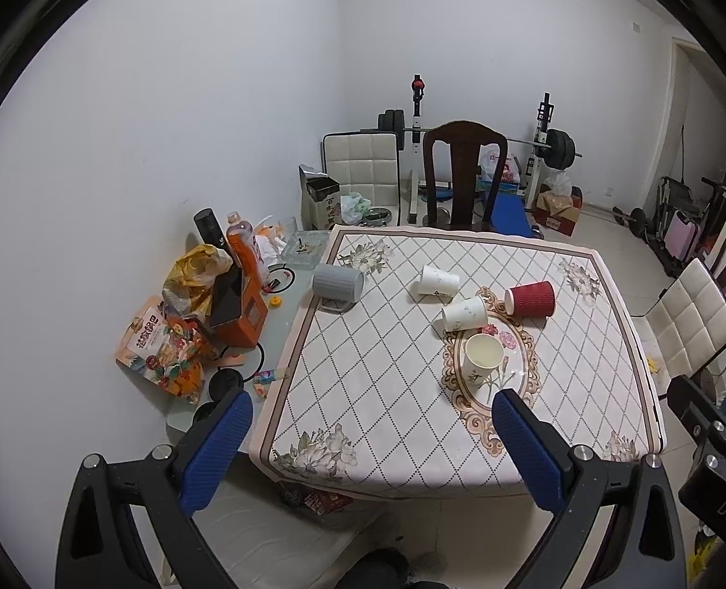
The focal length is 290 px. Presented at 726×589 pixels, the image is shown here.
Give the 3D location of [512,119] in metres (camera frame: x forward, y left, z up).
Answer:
(1.862, -1.213, 1.456)

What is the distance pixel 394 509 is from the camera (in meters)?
0.897

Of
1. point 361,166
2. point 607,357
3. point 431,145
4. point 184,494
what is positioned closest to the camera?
point 184,494

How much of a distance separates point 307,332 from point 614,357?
2.482 feet

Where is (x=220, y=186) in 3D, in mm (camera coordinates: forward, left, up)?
(717, 404, 308)

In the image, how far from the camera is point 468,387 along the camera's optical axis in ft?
1.721

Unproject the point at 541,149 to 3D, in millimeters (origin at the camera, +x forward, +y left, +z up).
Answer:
(1757, -1377, 1145)

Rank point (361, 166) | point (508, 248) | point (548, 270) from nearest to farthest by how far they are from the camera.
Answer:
point (548, 270) < point (508, 248) < point (361, 166)

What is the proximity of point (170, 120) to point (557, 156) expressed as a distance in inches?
90.57

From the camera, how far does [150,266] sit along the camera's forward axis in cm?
50.7

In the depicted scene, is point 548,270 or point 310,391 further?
point 548,270

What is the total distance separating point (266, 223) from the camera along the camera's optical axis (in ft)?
2.782

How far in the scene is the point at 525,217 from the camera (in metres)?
1.764

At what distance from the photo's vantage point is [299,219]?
4.270 ft

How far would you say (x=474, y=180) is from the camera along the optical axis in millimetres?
1302

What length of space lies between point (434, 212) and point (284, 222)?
2.832ft

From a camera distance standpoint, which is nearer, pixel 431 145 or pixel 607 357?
pixel 607 357

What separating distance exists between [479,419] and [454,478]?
123mm

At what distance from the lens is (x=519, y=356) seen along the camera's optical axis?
1.818 feet

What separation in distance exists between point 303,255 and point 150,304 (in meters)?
0.453

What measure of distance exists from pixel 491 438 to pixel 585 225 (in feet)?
8.612

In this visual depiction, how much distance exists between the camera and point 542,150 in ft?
5.746

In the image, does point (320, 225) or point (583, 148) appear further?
point (583, 148)
